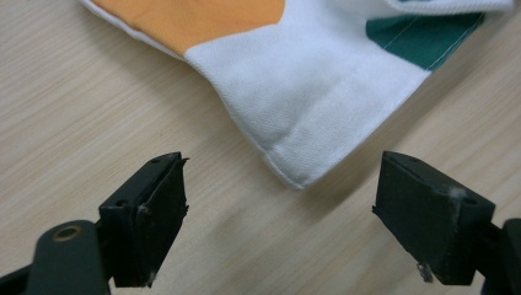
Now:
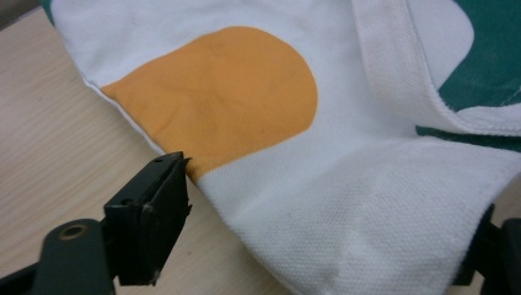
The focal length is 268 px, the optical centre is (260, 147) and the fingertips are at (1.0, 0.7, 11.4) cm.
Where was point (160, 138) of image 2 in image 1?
[141, 21]
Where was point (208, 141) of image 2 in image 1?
[189, 26]
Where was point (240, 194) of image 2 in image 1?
[223, 62]
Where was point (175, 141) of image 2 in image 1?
[158, 24]
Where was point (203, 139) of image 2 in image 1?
[184, 24]
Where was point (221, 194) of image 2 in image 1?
[207, 61]
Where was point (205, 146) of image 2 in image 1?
[187, 29]
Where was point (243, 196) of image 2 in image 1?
[226, 64]
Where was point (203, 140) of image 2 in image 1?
[184, 24]
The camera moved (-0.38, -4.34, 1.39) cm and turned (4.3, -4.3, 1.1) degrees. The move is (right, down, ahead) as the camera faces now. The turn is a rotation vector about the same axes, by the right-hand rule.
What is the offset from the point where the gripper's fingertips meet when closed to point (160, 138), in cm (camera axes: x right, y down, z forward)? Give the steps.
Same point in image 1: (141, 21)
Lens distortion: small
Without the rotation = (141, 21) rotated by (-4.3, 4.3, -1.1) degrees = (166, 50)
Parallax in y = 50 - 138 = -88 px
Pixels from centre = 50 - 147 = -97 px
Depth = (focal length · move down - pixels from centre · move ahead) / parallax = (268 · (-4.34) - (-97) · 1.39) / (-88) = (-1163.12 - (-134.83)) / (-88) = -1028.29 / (-88) = 11.7 cm
Right of the camera = (x - centre x) · depth / focal length = (160 - 260) · 11.7 / 268 = -4.4 cm
Down from the camera = (y - centre y) · depth / focal length = (138 - 147) · 11.7 / 268 = -0.4 cm
From the fingertips = (right, down, depth) - fingertips = (-4.4, -0.4, 11.7) - (1.0, 0.7, 11.4) = (-5.4, -1.1, 0.3) cm
Between the fingers? no
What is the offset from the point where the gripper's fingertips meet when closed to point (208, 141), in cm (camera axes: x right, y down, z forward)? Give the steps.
Same point in image 1: (189, 26)
Lens distortion: small
Without the rotation = (189, 26) rotated by (-4.3, 4.3, -1.1) degrees = (210, 52)
Parallax in y = 52 - 141 = -89 px
Pixels from centre = 52 - 147 = -95 px
Depth = (focal length · move down - pixels from centre · move ahead) / parallax = (268 · (-4.34) - (-95) · 1.39) / (-89) = (-1163.12 - (-132.05)) / (-89) = -1031.07 / (-89) = 11.6 cm
Right of the camera = (x - centre x) · depth / focal length = (208 - 260) · 11.6 / 268 = -2.3 cm
Down from the camera = (y - centre y) · depth / focal length = (141 - 147) · 11.6 / 268 = -0.3 cm
From the fingertips = (right, down, depth) - fingertips = (-2.3, -0.3, 11.6) - (1.0, 0.7, 11.4) = (-3.3, -1.0, 0.2) cm
Between the fingers? maybe
